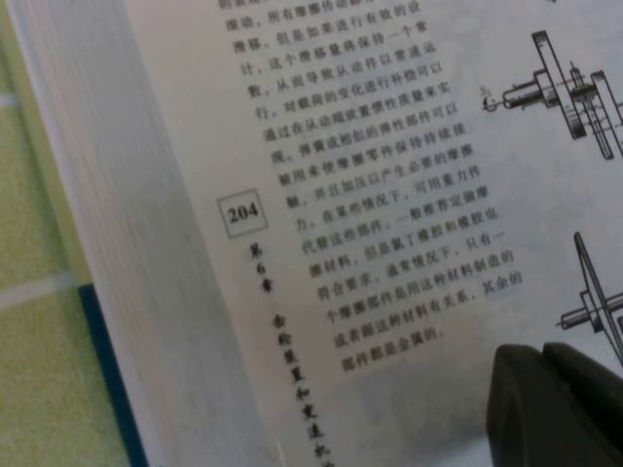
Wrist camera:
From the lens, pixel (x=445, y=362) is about 12.1 cm away.
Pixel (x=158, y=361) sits 11.0 cm from the camera.
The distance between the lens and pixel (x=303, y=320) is 11.4 cm.
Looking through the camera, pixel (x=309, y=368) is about 11.3 cm away.
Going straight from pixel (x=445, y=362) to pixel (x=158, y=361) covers 5.7 cm.
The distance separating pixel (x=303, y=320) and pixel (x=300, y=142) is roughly 3.7 cm.
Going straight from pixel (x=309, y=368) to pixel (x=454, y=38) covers 8.0 cm.
